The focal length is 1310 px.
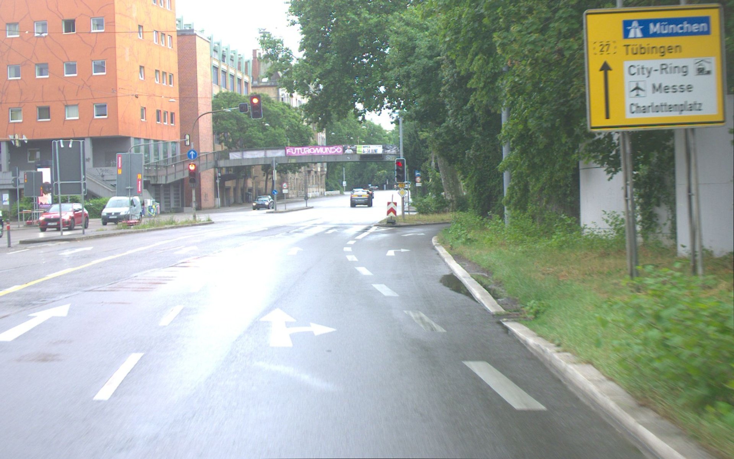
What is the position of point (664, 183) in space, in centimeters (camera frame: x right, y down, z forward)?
(629, -87, 2743)

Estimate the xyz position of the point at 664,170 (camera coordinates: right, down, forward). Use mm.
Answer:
(6271, -1135, 27325)

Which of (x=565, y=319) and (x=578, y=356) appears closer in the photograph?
(x=578, y=356)

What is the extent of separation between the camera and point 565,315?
1610 centimetres

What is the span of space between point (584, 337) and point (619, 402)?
3368 mm

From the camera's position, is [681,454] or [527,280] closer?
[681,454]

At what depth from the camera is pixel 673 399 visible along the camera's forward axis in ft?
29.4

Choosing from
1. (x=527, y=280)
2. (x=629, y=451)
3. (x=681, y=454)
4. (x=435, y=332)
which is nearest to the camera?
(x=681, y=454)

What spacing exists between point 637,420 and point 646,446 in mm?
296

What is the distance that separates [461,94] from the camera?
147 feet

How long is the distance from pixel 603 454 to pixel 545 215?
32.9m

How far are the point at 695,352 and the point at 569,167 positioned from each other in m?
23.1

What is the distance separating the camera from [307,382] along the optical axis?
449 inches

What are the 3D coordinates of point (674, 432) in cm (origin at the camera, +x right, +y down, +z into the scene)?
(202, 134, 853)

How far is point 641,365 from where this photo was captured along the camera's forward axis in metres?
9.49

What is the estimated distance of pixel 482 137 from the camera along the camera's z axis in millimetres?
52059

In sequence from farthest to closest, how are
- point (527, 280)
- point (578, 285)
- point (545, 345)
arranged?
point (527, 280) → point (578, 285) → point (545, 345)

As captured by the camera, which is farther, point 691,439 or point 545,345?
point 545,345

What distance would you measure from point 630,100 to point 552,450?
28.2 ft

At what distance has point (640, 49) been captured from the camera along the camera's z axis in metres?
16.1

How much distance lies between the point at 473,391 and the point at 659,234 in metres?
15.0

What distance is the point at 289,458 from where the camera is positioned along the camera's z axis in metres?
8.04

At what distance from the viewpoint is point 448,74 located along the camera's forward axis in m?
51.3
